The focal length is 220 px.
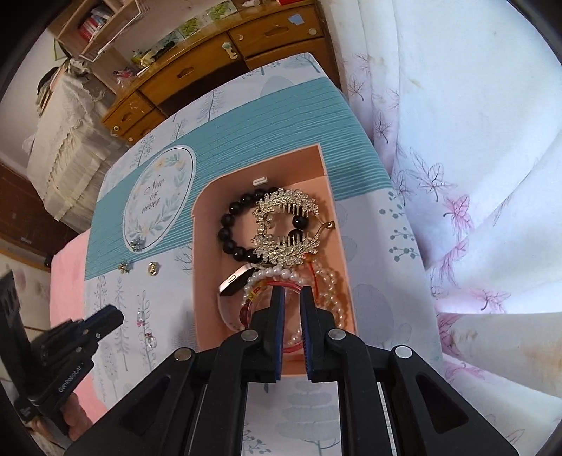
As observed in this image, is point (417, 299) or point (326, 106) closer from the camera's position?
point (417, 299)

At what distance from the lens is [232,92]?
15.74 inches

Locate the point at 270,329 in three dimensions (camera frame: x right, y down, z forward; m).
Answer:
(-0.008, 0.037, 0.082)

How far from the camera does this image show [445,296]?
0.990 feet

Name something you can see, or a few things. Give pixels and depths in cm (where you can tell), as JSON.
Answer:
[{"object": "rhinestone hair comb", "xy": [283, 252], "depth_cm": 21.0}, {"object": "black bead bracelet", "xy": [234, 230]}]

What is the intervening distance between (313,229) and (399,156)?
0.32 m

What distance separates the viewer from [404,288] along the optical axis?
0.590 ft

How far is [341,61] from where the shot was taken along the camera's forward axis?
1.839 ft

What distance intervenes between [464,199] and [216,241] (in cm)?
41.4

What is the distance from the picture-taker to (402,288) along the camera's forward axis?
0.18m

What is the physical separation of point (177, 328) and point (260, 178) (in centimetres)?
23.1

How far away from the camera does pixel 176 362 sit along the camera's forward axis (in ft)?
0.19

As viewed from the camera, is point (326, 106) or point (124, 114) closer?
point (326, 106)

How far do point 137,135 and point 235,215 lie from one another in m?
1.38

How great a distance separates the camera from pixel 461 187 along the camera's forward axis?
27.7 cm

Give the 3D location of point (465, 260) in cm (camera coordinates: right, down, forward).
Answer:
(23.5, 2.9, 21.5)

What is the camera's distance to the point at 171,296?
271mm

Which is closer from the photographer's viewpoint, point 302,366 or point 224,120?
point 302,366
